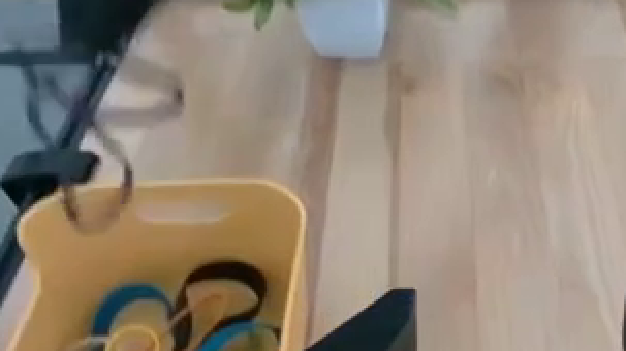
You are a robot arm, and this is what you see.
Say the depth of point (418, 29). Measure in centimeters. Maybe 55.8 cm.
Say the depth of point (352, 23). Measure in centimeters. Maybe 50.9 cm.
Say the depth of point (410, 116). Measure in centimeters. Maybe 48.5 cm.
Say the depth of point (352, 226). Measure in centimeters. Maybe 42.4 cm.
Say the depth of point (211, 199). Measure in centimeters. Maybe 36.0 cm.
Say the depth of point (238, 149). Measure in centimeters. Maybe 49.0 cm.
